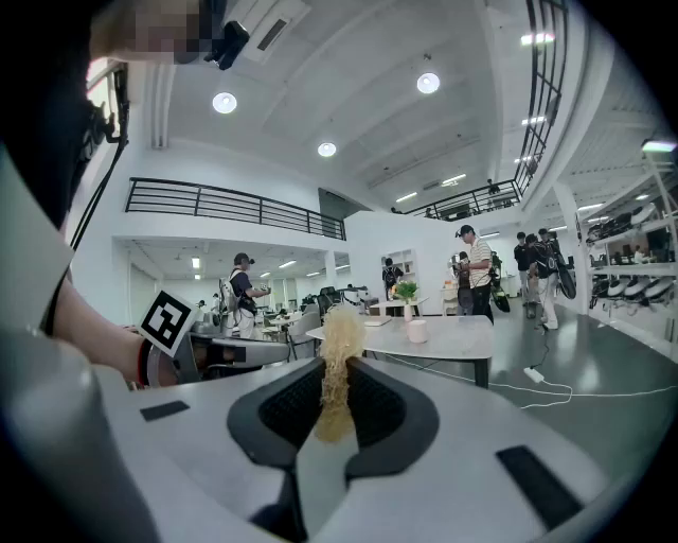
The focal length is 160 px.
distance from camera to the sponge at <340, 356> ... 0.10 meters
the cup at <416, 331> camera range ... 0.66 meters
the spot at pixel <264, 207> depth ... 3.67 meters
the spot at pixel <309, 149> distance to camera ... 4.14 meters
viewer distance to the spot at pixel <444, 150> ... 4.14 meters
more distant: the spot at pixel <460, 332> or the spot at pixel <224, 174> ... The spot at pixel <224, 174>
nearer the camera, the spot at pixel <297, 248> or the spot at pixel <431, 281> ... The spot at pixel <431, 281>
